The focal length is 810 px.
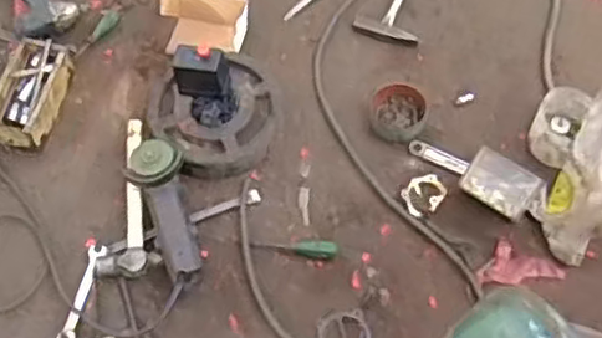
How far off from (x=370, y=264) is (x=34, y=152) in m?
0.667

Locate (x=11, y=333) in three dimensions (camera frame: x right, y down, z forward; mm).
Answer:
(-481, 273, 1340)

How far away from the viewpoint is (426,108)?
59.97 inches

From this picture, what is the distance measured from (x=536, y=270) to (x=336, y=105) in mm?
464

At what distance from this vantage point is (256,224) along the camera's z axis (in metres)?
1.438

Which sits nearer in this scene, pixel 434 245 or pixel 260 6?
pixel 434 245

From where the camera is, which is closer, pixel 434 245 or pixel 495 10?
pixel 434 245

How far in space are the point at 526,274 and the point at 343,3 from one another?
65.7 centimetres

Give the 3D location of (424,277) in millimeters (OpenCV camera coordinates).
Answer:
(207, 182, 1379)

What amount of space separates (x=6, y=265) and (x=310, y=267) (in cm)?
52.3

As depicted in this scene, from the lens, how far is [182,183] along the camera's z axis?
4.761 feet

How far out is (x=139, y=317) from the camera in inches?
53.13

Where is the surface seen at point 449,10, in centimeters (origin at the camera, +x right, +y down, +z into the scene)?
(30.1, -32.3, 165.0)

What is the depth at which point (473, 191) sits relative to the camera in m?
1.423

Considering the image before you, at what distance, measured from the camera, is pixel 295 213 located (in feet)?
4.741

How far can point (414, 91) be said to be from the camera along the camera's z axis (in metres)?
1.537

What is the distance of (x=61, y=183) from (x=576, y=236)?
0.900 metres

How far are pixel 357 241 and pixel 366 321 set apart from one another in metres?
0.149

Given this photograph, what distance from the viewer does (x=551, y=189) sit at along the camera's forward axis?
1.391 meters

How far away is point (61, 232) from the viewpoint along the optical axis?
142.2 cm
